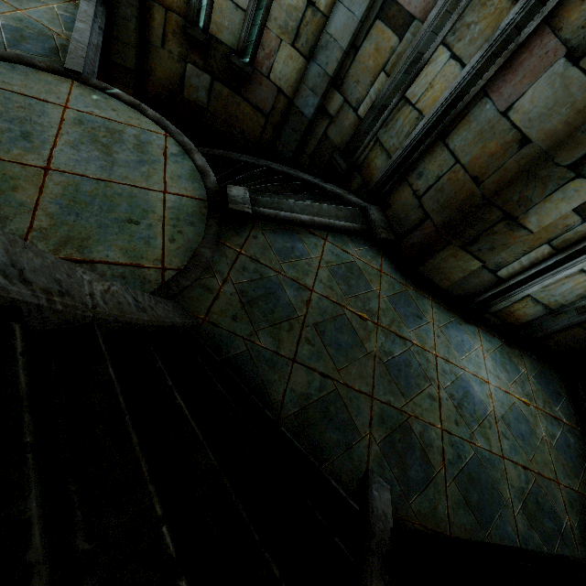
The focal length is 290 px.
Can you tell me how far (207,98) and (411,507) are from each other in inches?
292

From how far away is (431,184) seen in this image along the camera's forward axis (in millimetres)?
3912

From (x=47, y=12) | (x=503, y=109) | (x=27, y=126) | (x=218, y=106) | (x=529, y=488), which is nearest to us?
(x=27, y=126)

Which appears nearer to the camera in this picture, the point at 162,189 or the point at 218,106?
the point at 162,189

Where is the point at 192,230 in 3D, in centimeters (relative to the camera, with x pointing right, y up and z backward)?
(-107, 67, -313)

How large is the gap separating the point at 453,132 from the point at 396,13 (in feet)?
6.16

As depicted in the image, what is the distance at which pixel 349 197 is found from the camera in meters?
4.87

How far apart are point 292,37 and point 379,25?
4.93ft

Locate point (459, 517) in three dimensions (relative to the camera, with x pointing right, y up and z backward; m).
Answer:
(1.59, -2.14, -2.79)

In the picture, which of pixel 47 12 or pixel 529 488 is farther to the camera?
pixel 47 12

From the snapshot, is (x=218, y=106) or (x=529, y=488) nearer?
(x=529, y=488)

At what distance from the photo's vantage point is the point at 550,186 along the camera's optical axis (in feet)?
9.91

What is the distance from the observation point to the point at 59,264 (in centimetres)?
130

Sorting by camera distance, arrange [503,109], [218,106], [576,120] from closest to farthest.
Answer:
[576,120], [503,109], [218,106]

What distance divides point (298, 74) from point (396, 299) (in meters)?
4.26

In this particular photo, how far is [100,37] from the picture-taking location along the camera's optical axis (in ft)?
14.1

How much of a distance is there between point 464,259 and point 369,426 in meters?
2.55

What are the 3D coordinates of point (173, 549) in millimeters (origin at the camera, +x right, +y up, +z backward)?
(-460, -988, -1127)

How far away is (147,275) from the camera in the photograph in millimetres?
2654

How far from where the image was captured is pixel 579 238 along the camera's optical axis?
130 inches

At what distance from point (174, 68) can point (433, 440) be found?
751 centimetres

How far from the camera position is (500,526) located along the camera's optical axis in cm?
295

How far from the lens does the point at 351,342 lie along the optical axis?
330 centimetres
